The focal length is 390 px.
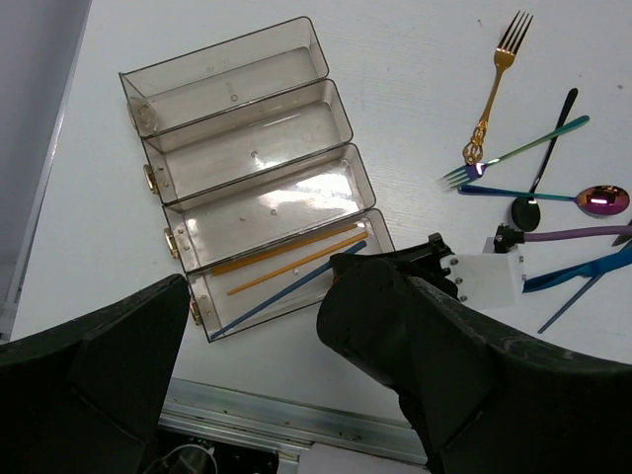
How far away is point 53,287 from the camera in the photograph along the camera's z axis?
47.9 cm

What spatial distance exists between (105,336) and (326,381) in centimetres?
42.4

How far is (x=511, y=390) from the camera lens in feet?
0.23

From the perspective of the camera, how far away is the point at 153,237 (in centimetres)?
48.5

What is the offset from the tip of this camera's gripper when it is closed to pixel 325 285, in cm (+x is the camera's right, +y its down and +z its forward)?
(2.6, 4.0, 33.7)

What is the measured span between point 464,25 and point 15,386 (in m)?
0.60

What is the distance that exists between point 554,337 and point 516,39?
1.292ft

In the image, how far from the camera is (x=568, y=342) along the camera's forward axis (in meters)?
0.49

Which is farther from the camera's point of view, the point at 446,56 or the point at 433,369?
the point at 446,56

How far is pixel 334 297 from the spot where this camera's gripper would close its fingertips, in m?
0.08

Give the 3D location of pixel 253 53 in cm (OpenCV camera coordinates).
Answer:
(-7.0, -23.7, 48.8)

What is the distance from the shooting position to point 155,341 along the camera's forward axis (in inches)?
4.67

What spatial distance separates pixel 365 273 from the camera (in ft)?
0.70

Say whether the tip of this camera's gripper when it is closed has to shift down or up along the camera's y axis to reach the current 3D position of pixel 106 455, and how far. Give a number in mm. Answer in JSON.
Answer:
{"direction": "down", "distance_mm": 34}

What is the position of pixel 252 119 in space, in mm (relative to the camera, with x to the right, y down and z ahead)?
(-72, -154, 493)

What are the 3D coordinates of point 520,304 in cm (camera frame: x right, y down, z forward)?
(27.1, 8.1, 49.0)

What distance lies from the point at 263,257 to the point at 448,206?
0.24 m

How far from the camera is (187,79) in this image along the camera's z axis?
489 mm

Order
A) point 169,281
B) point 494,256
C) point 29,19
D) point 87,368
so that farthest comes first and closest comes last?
point 29,19, point 494,256, point 169,281, point 87,368

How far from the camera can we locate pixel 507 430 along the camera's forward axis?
2.78 inches

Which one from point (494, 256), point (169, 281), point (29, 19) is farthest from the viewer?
point (29, 19)

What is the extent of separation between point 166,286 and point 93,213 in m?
0.42

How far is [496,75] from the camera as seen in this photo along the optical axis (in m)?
0.51

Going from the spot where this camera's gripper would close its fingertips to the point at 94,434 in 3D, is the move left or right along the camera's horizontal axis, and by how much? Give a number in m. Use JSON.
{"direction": "left", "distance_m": 0.043}

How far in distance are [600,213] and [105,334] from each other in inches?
22.96

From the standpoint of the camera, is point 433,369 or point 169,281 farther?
point 169,281

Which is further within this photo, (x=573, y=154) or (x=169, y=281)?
(x=573, y=154)
